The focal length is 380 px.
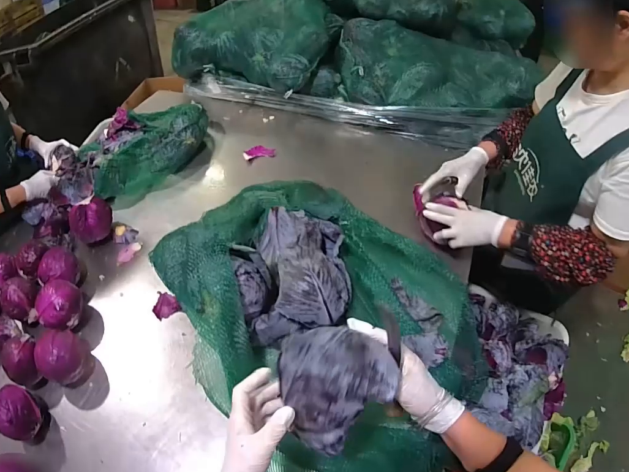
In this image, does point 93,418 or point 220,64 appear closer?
point 93,418

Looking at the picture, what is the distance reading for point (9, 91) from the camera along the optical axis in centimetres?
155.2

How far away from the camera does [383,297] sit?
0.735 metres

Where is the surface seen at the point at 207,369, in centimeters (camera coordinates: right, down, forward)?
(-17.0, 21.4, 55.8)

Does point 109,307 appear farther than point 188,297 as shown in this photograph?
Yes

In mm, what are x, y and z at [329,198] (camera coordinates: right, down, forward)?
(37, -90, 896)

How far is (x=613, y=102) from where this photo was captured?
1.574 ft

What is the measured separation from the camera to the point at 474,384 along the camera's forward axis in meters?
0.695

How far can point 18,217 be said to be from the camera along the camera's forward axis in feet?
2.968

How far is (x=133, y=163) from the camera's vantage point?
97.7cm

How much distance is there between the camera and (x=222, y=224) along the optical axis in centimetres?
70.0

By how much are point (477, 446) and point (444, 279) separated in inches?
17.20

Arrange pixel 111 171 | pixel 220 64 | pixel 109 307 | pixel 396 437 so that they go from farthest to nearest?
pixel 220 64 → pixel 111 171 → pixel 109 307 → pixel 396 437

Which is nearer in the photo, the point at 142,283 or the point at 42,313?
the point at 42,313

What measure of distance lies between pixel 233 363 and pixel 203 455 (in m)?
0.190

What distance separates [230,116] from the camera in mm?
1234

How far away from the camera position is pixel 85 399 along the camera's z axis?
59.7cm

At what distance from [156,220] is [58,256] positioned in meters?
0.293

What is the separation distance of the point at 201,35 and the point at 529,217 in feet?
3.901

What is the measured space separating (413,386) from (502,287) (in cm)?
70.2

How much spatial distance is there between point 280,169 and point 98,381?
29.79 inches

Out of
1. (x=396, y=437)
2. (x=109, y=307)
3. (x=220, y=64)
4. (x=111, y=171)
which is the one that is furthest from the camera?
(x=220, y=64)

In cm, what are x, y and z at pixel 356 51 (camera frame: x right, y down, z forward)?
(13.4, -60.2, 112.7)
